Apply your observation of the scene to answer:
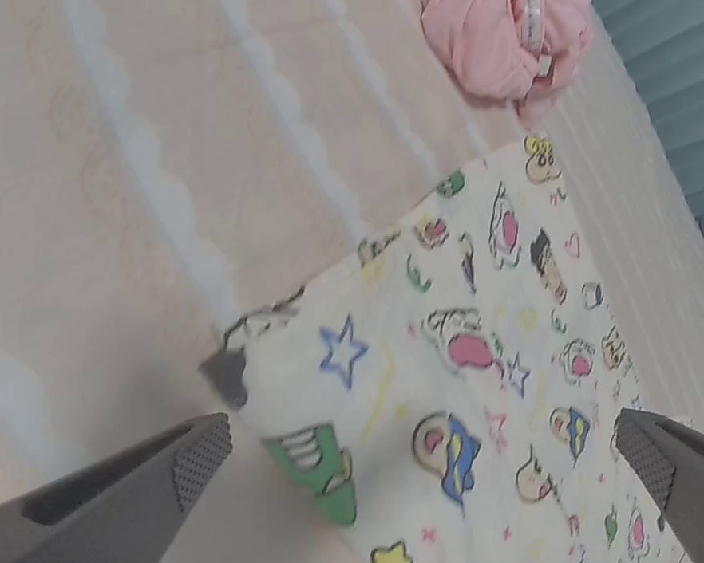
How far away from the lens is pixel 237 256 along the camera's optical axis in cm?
16.4

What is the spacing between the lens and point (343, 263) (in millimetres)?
193

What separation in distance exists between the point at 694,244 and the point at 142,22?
50.44 inches

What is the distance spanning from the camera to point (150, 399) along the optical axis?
0.437ft

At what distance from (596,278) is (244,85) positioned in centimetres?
33.9

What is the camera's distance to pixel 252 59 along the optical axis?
185 mm

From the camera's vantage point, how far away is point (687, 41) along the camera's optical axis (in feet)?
3.063

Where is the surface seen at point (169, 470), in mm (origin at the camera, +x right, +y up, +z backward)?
(-38, -40, -82)

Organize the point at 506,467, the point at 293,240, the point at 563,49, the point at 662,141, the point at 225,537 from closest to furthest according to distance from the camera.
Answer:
the point at 225,537 < the point at 293,240 < the point at 506,467 < the point at 563,49 < the point at 662,141

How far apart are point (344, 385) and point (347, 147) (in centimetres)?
12.2

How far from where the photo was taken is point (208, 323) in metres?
0.151

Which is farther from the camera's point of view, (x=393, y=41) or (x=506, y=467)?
(x=393, y=41)

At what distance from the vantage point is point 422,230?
22.3 centimetres

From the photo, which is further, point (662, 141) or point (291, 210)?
point (662, 141)

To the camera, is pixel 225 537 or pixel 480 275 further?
pixel 480 275

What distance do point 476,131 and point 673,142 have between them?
1.431 metres

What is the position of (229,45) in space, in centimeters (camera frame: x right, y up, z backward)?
(-6.3, 11.1, -17.8)

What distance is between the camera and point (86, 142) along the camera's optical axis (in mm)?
133

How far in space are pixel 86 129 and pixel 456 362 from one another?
0.645ft

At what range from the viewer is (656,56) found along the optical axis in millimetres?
1027

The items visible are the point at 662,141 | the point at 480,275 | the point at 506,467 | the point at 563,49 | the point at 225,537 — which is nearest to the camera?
the point at 225,537

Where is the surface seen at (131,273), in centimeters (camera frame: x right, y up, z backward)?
(-7.6, 0.1, -13.8)

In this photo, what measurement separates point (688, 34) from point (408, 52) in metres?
1.389
